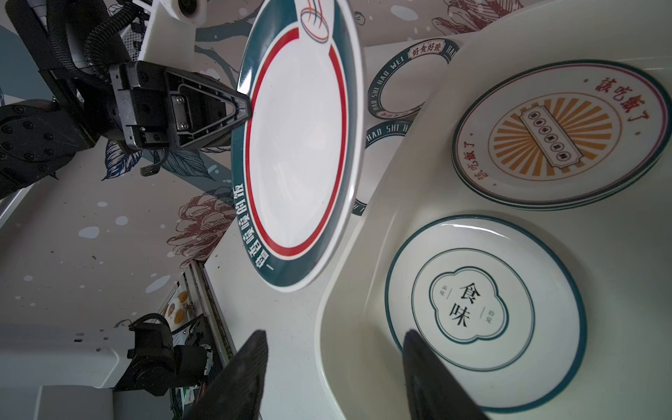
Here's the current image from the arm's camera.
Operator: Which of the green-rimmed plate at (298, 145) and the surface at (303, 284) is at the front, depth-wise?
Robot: the surface at (303, 284)
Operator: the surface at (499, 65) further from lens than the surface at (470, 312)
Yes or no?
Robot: yes
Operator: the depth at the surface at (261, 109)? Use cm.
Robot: 19.7 centimetres
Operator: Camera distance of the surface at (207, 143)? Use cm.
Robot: 23.2 centimetres
